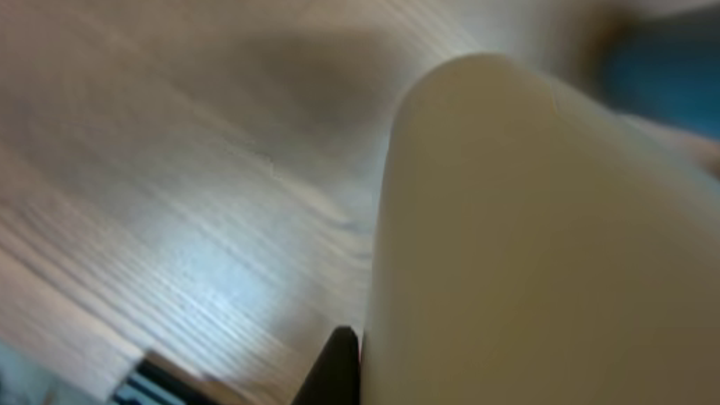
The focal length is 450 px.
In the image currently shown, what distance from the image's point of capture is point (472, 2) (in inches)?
11.78

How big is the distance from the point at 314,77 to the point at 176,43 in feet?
0.312

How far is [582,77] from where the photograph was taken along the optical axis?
1.036 ft

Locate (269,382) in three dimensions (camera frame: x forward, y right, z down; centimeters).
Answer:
(39.3, -7.7, 15.3)

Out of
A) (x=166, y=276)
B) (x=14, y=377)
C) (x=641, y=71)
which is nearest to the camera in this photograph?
(x=641, y=71)

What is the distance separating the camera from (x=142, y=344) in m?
0.379

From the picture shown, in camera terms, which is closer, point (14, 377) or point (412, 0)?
point (412, 0)

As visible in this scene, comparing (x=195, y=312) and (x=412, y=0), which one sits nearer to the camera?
(x=412, y=0)

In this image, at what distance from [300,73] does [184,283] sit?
188 mm

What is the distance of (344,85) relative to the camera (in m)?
0.316

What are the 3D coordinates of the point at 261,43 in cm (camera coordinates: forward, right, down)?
(30.6, -6.7, -10.8)

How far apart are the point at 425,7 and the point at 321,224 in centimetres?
17.3

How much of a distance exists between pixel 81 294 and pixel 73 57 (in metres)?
0.181

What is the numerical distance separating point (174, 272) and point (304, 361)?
0.423 ft

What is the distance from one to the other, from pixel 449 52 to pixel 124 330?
0.334 metres

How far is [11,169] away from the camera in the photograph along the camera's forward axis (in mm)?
331

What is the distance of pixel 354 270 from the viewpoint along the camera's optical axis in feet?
1.186

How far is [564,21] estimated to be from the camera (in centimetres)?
30.4

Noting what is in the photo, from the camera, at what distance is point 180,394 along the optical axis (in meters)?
0.368

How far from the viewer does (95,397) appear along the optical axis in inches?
15.53

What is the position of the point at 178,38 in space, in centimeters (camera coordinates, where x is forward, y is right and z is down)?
(30.4, -12.2, -11.1)

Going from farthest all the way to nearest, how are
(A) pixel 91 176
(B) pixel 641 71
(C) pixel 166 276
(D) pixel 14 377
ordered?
(D) pixel 14 377 > (C) pixel 166 276 > (A) pixel 91 176 > (B) pixel 641 71
